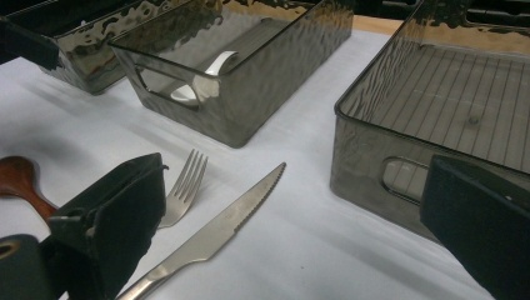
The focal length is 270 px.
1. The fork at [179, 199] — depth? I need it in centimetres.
21.2
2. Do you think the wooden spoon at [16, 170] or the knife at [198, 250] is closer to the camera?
knife
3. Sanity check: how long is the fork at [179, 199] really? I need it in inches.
2.4
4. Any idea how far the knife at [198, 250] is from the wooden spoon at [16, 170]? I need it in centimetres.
19.5
